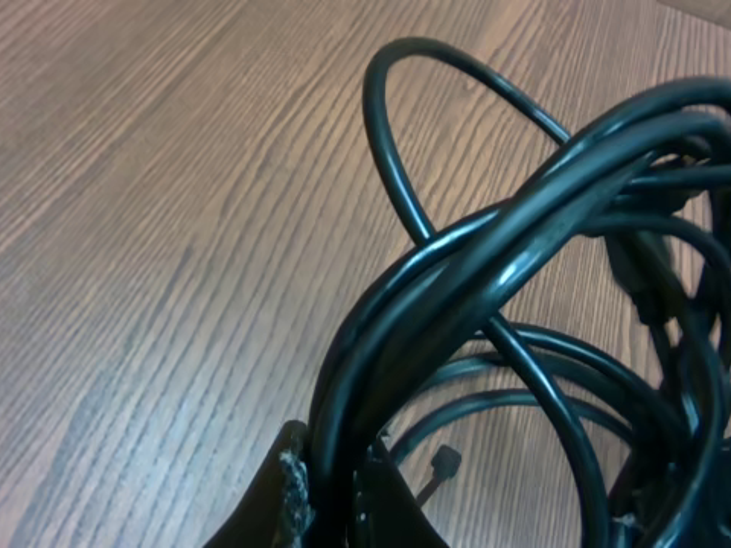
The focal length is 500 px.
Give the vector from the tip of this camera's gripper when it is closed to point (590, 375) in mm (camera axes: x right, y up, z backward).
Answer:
(63, 8, -34)

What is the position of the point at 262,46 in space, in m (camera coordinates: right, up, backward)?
(-0.086, 0.190, -0.408)

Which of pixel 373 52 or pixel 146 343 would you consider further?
pixel 373 52

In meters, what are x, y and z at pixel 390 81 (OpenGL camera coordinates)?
(0.020, 0.161, -0.414)

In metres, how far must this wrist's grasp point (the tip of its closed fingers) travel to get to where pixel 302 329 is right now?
0.206

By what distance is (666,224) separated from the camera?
0.331 ft

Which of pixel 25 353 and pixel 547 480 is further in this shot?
pixel 547 480

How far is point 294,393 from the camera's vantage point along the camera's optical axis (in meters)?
0.279

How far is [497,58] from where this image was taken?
1.492ft

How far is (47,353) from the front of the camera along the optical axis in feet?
0.861

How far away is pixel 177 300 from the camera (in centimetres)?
29.1

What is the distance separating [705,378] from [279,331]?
8.65 inches

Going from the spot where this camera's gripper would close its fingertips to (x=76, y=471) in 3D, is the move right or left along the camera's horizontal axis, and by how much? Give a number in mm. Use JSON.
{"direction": "left", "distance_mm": 139}

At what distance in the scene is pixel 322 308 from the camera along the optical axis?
30.7cm

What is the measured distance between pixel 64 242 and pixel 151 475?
5.99 inches

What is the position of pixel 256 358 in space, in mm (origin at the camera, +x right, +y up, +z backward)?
(-63, -49, -284)

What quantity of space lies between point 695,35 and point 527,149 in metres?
0.288

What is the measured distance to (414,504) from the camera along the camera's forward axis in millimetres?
64

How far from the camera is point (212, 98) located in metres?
0.371

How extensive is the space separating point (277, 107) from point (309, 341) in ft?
0.628

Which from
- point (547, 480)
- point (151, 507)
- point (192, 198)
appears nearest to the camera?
point (151, 507)

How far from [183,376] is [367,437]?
215 millimetres

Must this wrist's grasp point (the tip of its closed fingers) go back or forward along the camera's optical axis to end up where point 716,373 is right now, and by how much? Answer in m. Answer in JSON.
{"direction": "forward", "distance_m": 0.024}

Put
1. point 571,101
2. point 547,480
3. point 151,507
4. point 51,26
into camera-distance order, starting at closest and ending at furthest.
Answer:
point 151,507 < point 547,480 < point 51,26 < point 571,101

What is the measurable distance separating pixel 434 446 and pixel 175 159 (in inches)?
9.98

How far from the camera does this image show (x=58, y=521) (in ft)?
0.748

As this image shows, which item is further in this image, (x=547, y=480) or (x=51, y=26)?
(x=51, y=26)
